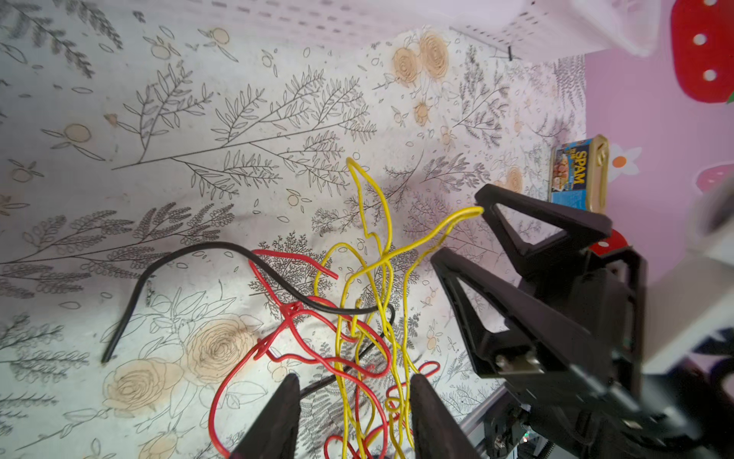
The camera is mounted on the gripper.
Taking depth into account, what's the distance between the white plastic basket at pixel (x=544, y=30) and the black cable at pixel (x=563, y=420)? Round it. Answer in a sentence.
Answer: It's about 0.40 meters.
